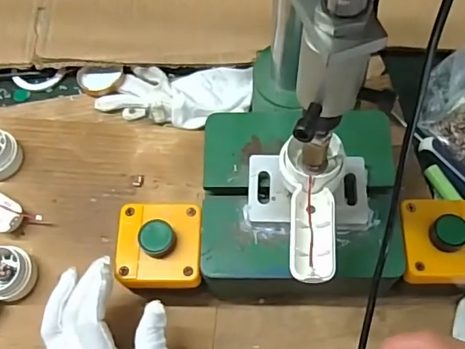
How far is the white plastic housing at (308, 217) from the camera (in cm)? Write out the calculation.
Edges: (306, 144), (306, 283)
Real size ~ 9.8 cm
Apparent size = 283 - 144 = 139 px
Focal length ~ 470 px
Distance = focal length * real size / apparent size = 470 * 9.8 / 139 = 33.1 cm
